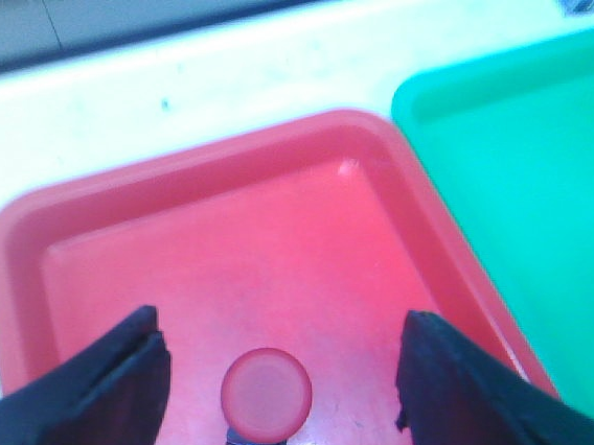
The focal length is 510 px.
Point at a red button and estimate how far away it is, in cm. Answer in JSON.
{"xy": [267, 392], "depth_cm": 21.0}
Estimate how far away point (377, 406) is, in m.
0.281
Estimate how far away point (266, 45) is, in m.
0.404
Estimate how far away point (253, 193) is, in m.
0.341
